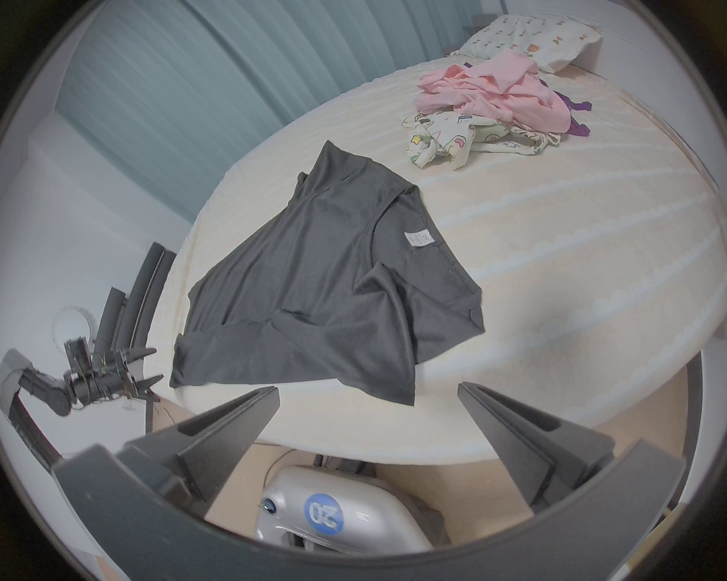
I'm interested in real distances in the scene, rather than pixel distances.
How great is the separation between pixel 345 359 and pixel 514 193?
0.902 feet

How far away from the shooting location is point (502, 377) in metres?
0.132

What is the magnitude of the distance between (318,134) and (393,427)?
0.775 metres

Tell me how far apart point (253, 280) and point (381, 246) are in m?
0.237

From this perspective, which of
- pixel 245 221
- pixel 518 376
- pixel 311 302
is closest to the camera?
pixel 518 376

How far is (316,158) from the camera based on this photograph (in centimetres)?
44.3

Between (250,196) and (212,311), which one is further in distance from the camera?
(250,196)

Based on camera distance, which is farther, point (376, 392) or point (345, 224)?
point (345, 224)

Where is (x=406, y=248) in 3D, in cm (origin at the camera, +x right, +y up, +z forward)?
(4.9, 4.8, 21.8)

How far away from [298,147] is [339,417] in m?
0.752

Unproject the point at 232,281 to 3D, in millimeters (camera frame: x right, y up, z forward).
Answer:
(-262, 19, 350)

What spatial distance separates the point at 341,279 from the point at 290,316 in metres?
0.083

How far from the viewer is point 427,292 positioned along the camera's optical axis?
0.607 feet

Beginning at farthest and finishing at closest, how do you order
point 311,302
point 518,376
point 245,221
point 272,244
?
point 245,221
point 272,244
point 311,302
point 518,376

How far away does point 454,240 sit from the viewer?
0.658ft

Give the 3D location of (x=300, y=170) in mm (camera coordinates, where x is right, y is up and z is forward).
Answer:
(-164, 315, 449)

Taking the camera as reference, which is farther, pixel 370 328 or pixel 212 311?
pixel 212 311

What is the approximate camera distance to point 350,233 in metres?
0.260

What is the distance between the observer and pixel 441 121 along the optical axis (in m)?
0.224

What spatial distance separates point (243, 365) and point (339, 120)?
2.465ft

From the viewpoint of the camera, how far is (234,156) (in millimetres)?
1300

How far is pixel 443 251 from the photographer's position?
0.649 feet

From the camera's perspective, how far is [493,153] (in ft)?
0.733
